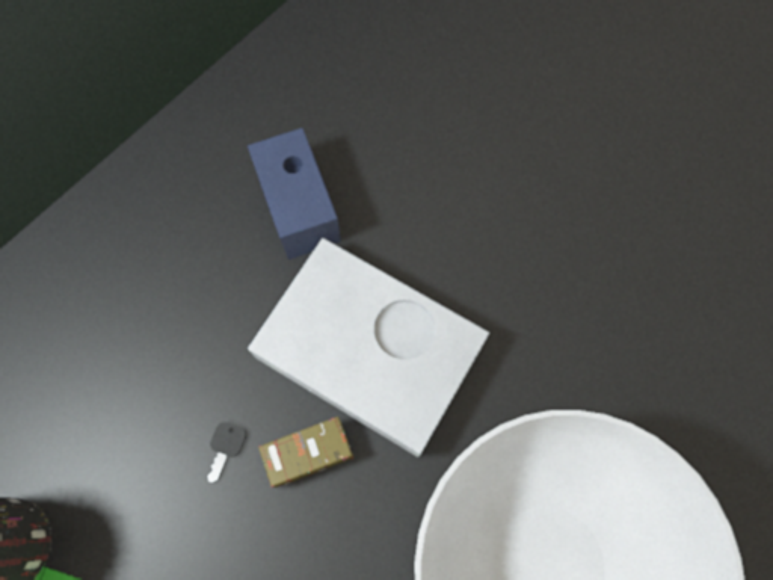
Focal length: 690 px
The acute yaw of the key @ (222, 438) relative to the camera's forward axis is 19°.
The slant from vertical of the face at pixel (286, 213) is 90°.
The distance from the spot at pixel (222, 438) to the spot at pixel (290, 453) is 2.3 inches.
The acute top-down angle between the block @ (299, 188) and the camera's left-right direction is 69°.
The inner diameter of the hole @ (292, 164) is 0.6 inches.
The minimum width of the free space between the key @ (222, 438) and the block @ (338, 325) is 2.0 inches.
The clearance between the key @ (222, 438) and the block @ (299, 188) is 5.4 inches.
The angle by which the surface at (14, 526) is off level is 90°.
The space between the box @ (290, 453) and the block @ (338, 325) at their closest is 0.3 inches.
